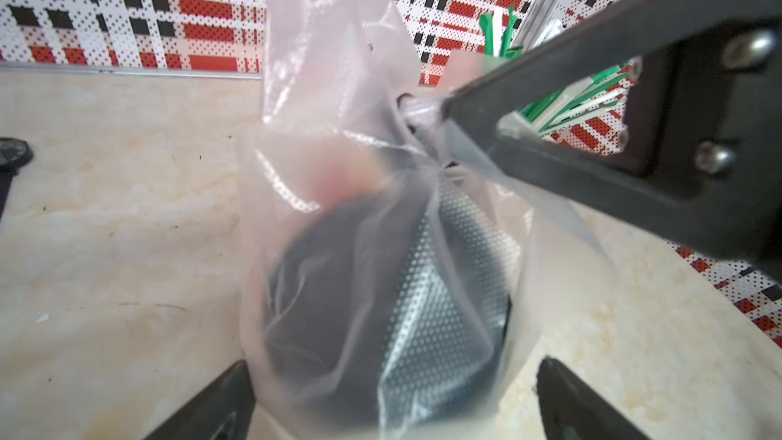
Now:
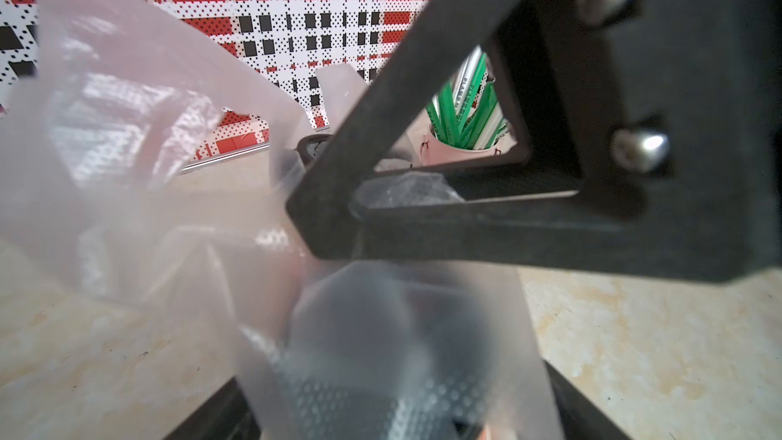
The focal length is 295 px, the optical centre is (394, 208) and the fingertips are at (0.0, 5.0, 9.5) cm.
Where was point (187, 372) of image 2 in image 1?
[210, 254]
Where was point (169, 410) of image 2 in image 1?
[190, 280]
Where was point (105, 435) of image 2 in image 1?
[134, 282]
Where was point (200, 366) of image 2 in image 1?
[222, 253]
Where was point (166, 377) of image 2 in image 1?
[192, 252]
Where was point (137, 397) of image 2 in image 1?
[164, 260]
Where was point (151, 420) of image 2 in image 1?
[174, 283]
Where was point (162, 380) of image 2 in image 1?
[188, 253]
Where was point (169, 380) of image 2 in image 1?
[194, 255]
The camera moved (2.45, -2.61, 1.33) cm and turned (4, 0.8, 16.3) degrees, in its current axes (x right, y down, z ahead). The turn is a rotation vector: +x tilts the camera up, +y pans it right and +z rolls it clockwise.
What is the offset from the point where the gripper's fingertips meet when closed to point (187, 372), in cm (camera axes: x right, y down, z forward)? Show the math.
Match in image 1: (210, 254)
Lens distortion: small, but non-square pixels can throw off triangulation
Estimated depth: about 25.2 cm
Right of the camera: about -17.8 cm
Down from the camera: about 13.2 cm
From the fingertips = (right, down, depth) - fingertips = (-17.8, 13.2, 25.2) - (0.0, 5.0, 9.5) = (-17.8, 8.2, 15.7) cm
Would closing now pinch that exact spot? no
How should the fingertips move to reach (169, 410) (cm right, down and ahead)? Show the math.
Match in image 1: (190, 280)
Lens distortion: small, but non-square pixels can throw off triangulation
Estimated depth: about 23.1 cm
Right of the camera: about -17.7 cm
Down from the camera: about 14.9 cm
From the fingertips = (right, down, depth) - fingertips = (-17.7, 14.9, 23.1) - (0.0, 5.0, 9.5) = (-17.7, 9.9, 13.6) cm
Would closing now pinch that exact spot? no
